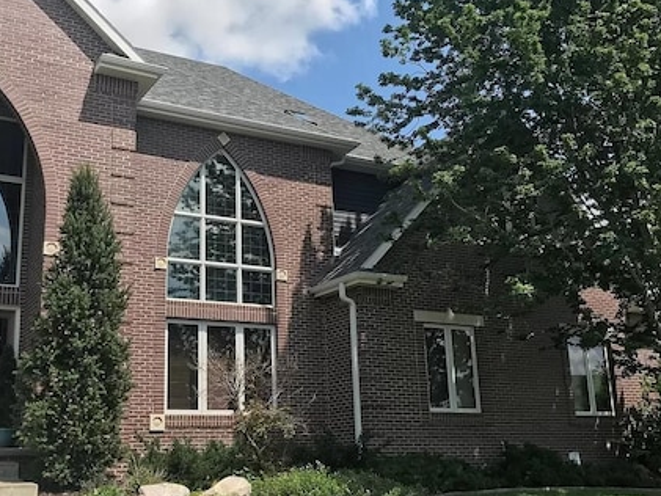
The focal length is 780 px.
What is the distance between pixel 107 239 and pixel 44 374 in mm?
2252

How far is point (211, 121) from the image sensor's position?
1521cm

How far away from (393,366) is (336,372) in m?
1.11

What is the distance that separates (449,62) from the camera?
14154 millimetres

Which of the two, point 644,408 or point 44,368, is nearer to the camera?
point 44,368

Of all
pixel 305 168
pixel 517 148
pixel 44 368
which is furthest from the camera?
pixel 305 168

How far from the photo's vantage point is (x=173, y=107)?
577 inches

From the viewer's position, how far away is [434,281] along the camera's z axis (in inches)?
639

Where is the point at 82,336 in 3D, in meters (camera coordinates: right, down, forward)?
(-3.68, 1.32, 11.32)

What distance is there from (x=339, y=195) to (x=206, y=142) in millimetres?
3645

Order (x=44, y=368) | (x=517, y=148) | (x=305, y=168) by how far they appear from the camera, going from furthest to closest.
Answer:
(x=305, y=168)
(x=517, y=148)
(x=44, y=368)

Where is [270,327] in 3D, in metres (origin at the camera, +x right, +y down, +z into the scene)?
(-1.18, 1.57, 15.33)

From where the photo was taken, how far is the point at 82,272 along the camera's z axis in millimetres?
11676

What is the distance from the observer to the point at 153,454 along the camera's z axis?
12258mm

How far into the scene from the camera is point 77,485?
1095 cm

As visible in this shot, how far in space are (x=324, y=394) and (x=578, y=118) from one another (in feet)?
22.8

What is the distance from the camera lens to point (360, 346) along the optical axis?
48.7ft

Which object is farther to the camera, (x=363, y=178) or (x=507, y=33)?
(x=363, y=178)

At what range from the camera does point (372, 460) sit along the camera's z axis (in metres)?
13.6

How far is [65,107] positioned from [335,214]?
6580 mm

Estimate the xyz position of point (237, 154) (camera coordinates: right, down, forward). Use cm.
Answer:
(-189, -190, 1573)

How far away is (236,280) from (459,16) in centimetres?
640

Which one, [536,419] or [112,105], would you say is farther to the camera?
[536,419]
